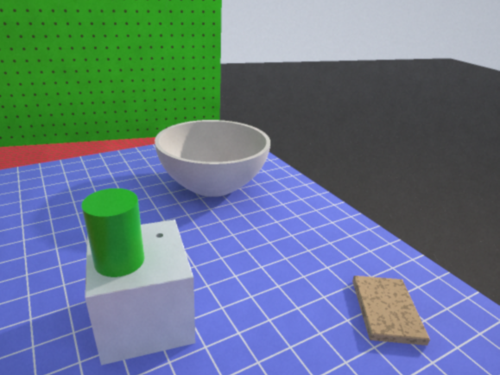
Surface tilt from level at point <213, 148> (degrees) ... 56
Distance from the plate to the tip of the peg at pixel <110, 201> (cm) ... 4.7
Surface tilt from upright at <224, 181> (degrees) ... 24
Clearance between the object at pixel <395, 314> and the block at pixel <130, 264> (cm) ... 13.1
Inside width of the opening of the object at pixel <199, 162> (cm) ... 13.0
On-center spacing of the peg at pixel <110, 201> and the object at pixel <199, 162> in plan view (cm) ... 23.4
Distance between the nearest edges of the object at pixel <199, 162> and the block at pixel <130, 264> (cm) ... 10.8
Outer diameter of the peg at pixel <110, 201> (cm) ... 3.3
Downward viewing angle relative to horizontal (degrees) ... 29
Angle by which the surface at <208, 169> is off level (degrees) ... 83
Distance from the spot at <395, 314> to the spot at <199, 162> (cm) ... 22.9
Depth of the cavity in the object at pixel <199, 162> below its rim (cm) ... 6.0
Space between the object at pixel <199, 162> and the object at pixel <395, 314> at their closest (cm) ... 15.5
